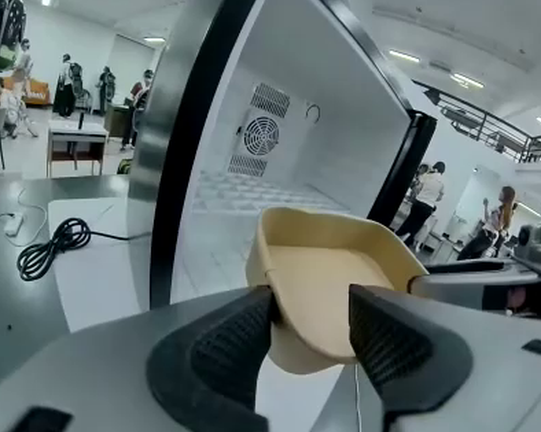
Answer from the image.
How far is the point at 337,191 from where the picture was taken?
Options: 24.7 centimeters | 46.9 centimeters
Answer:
46.9 centimeters
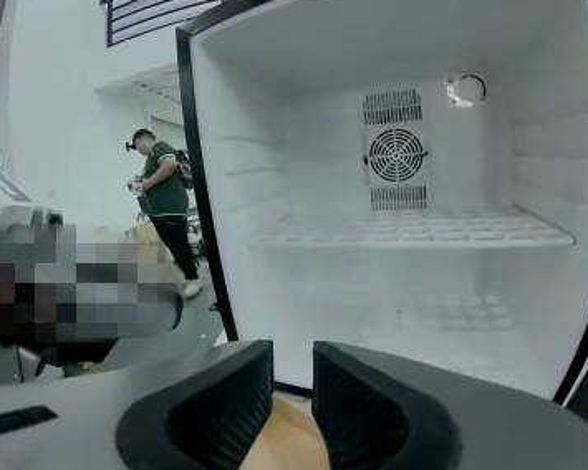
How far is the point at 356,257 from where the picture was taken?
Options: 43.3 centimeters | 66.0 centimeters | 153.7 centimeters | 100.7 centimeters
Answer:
43.3 centimeters
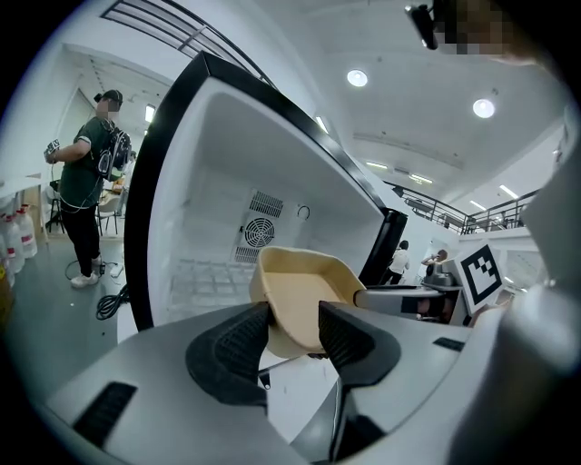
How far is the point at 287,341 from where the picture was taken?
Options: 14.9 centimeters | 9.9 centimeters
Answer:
9.9 centimeters
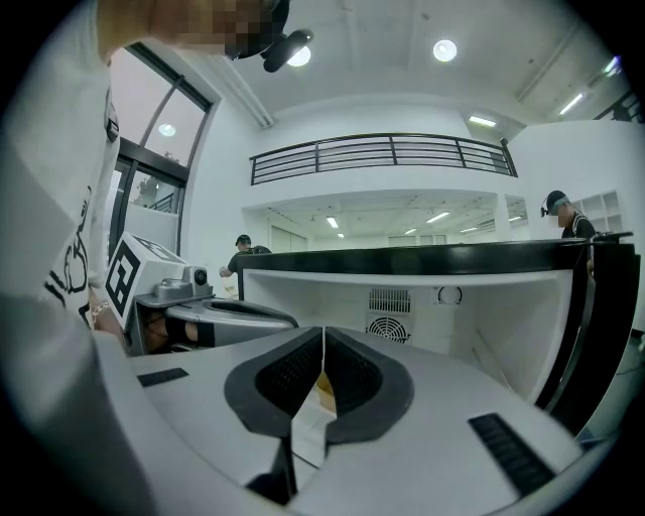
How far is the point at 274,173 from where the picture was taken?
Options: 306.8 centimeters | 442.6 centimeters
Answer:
306.8 centimeters
